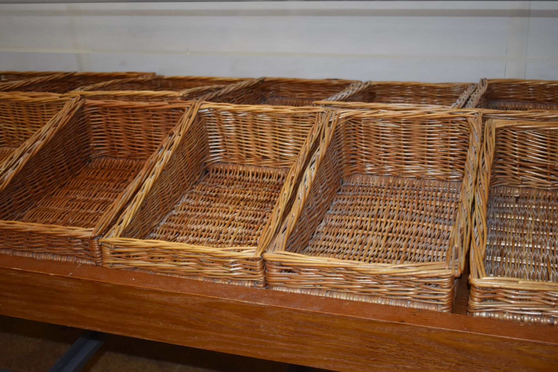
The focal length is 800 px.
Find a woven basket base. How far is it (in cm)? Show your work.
Pixel: (374, 299)
Opposite edges: (267, 287), (451, 304)
Apparent span = sqrt((451 - 267)**2 + (304 - 287)**2) = 185 px
Real span ~ 30.0 cm
Depth = focal length * real span / apparent span = 800 * 30.0 / 185 = 129.7 cm
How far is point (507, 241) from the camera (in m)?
1.426
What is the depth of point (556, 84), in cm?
188.7
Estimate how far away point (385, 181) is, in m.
1.655
